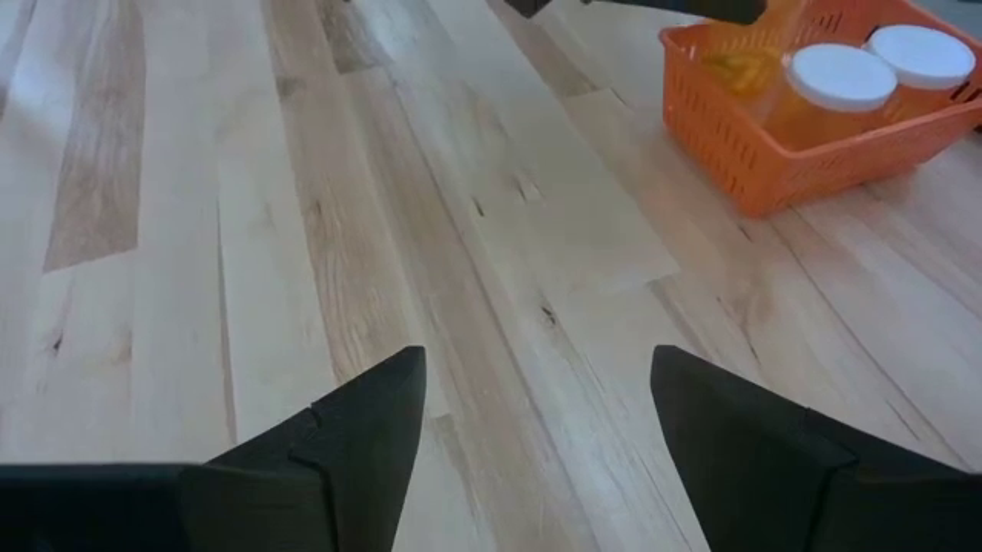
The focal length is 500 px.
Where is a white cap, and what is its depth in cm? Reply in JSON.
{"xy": [844, 78], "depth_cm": 23.2}
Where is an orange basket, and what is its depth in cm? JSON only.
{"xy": [772, 177], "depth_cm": 23.3}
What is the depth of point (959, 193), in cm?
27.4
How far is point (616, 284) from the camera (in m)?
0.245
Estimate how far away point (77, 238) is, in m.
0.269
